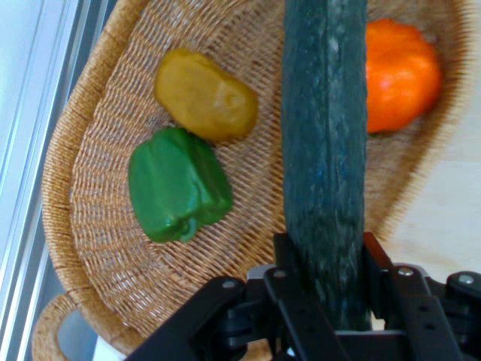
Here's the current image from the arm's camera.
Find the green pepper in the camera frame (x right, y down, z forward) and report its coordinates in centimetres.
-4.3, 0.8, 33.2
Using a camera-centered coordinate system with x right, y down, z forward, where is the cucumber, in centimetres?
2.8, -2.9, 15.3
